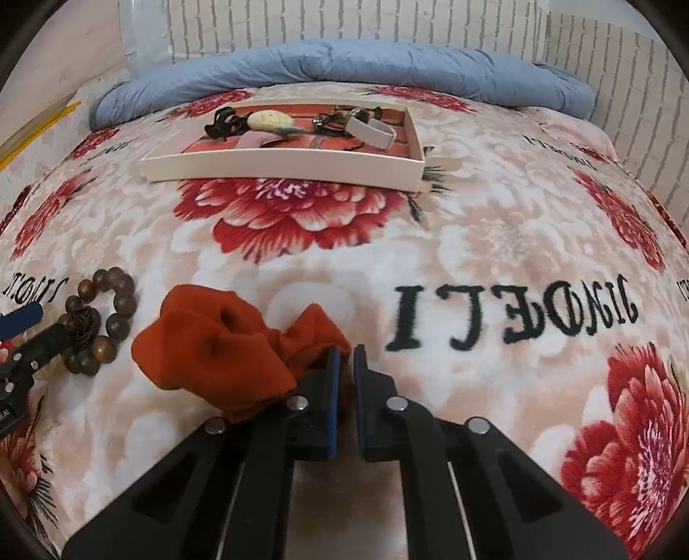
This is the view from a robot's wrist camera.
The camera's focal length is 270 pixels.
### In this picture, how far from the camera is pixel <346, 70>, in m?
0.593 m, roughly.

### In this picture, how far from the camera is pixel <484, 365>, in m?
0.131 m, roughly.

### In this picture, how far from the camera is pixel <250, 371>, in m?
0.073 m, roughly.

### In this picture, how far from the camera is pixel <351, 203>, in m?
0.229 m, roughly.

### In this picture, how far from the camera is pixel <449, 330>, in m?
0.147 m, roughly.

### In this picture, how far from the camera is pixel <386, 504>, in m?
0.083 m, roughly.

